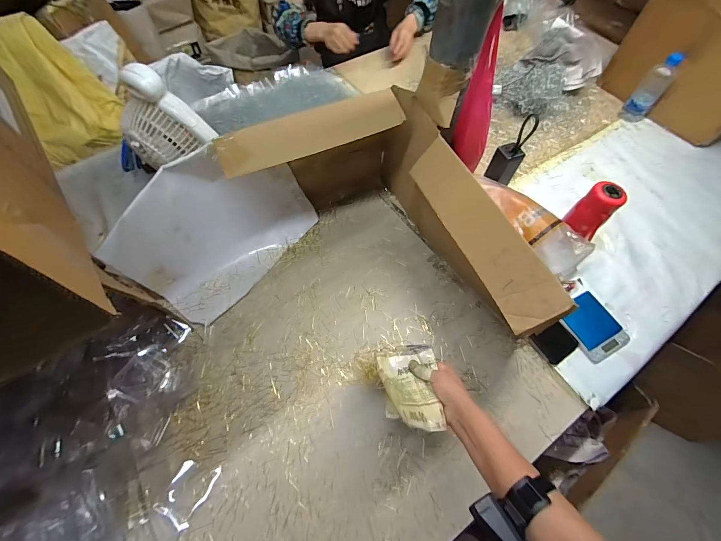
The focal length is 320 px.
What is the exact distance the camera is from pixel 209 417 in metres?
0.592

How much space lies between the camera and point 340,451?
0.566 m

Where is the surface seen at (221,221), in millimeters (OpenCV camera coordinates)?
(-308, -109, 708)

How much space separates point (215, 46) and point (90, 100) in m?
0.765

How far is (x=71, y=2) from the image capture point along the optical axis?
1004 millimetres

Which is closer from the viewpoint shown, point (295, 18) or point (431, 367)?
point (431, 367)

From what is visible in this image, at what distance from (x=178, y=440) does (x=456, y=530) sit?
49.9cm

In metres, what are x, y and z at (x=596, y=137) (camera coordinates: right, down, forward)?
(0.743, -0.420, 1.008)

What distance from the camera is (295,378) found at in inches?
24.68

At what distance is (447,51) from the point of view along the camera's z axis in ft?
1.722

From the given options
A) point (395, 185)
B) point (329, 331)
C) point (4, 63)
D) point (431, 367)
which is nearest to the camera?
point (431, 367)

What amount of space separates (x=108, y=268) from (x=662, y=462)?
6.167 ft

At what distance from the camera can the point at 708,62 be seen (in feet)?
2.875

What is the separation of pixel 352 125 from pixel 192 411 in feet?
2.030

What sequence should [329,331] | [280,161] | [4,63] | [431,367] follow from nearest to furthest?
1. [431,367]
2. [280,161]
3. [329,331]
4. [4,63]

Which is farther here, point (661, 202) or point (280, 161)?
point (661, 202)

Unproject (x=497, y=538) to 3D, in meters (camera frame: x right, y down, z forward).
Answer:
(0.161, 0.316, 0.377)

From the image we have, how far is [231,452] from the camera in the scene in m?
0.567

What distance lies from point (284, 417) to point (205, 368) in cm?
18.7

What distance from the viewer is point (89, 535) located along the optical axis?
484mm

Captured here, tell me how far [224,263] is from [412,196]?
1.556 feet

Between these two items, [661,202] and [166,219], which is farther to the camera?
[661,202]

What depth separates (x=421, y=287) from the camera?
72.4cm
